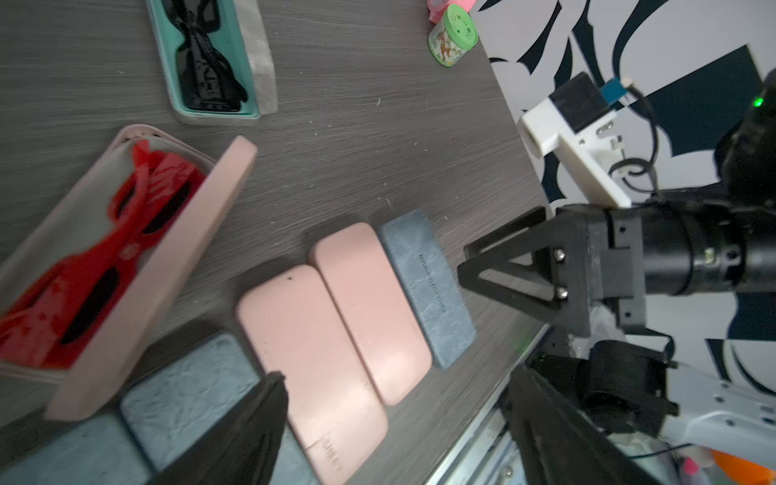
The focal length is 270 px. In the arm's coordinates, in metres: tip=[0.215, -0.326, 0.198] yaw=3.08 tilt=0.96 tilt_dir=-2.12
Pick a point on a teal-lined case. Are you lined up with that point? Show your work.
Teal-lined case: at (210, 63)
Spot straight below the gripper: (291, 359)
Offset right in the picture ≈ -0.098 m
Offset up in the picture ≈ 0.241 m
Picture right, in the arm's axes = (cos(yaw), sin(yaw)) = (cos(3.08), sin(3.08)) = (-0.998, 0.062)
Picture up, in the arm's axes = (-sin(yaw), cos(yaw)) = (-0.062, -0.998)
Move = offset right × picture right + offset up × picture up = -0.098 × (-0.998, 0.062) + 0.241 × (-0.062, -0.998) = (0.083, -0.247) m
New position = tip + move = (0.215, -0.326) + (0.083, -0.247) = (0.298, -0.573) m
Length of the move = √(0.083² + (-0.247)²) = 0.261 m
Lined up (within 0.02 m)? 0.261 ≥ 0.02, so no
